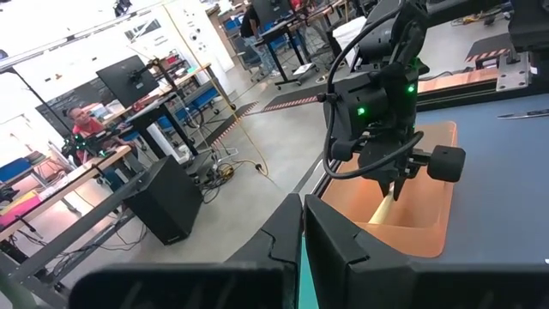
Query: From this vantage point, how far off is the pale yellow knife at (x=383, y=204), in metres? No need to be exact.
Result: Somewhere near 0.47 m.
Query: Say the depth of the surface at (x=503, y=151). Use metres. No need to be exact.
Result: About 0.46 m.
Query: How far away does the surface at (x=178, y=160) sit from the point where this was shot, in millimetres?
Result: I'd estimate 3508 mm.
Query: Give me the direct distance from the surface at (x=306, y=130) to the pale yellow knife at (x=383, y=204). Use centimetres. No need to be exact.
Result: My estimate is 264 cm.
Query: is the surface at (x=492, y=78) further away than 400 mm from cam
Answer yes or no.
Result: yes
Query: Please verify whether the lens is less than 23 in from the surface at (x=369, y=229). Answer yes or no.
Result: yes
